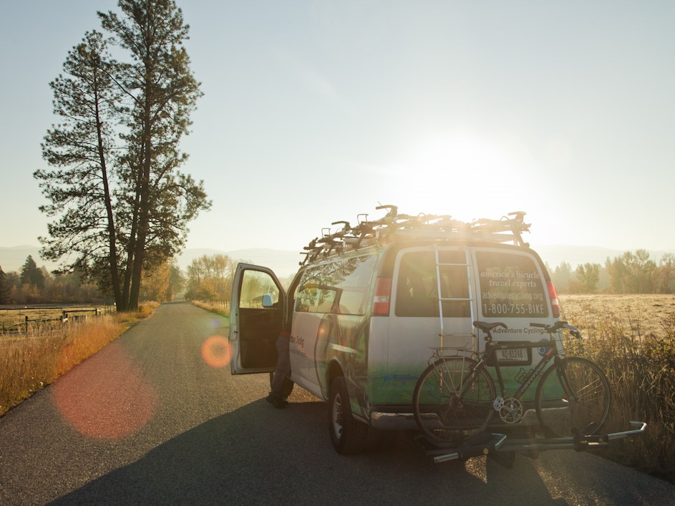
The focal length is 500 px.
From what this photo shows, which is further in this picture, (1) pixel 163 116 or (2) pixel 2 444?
(1) pixel 163 116

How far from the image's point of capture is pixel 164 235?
99.6 feet

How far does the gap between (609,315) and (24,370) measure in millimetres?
10666

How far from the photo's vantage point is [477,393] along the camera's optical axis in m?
4.56

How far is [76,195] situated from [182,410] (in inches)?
1029

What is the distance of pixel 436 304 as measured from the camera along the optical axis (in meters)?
4.61

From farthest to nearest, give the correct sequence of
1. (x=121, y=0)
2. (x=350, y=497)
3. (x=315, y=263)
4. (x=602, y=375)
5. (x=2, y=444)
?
(x=121, y=0) > (x=315, y=263) > (x=2, y=444) > (x=602, y=375) > (x=350, y=497)

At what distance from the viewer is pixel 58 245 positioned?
28.8 m

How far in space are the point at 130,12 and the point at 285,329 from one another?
2915 cm

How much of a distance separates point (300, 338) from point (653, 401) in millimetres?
4416

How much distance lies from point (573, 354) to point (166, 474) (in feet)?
20.4

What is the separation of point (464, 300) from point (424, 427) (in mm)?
1212

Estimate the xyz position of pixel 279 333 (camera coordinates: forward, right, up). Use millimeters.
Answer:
(8442, -985, -1367)

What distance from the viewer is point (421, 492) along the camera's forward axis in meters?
4.11

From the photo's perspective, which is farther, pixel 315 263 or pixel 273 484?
pixel 315 263

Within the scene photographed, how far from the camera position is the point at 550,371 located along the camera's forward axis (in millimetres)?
4665

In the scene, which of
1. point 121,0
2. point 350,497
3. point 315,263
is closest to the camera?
point 350,497

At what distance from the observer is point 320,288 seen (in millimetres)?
6571

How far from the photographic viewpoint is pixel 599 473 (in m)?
4.61

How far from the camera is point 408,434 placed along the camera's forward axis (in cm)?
613

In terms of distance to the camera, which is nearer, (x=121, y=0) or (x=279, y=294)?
(x=279, y=294)

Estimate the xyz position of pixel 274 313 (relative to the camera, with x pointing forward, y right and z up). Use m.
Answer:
(8.60, -1.09, -1.04)

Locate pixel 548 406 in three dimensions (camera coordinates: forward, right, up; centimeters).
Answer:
(466, 199, -144)
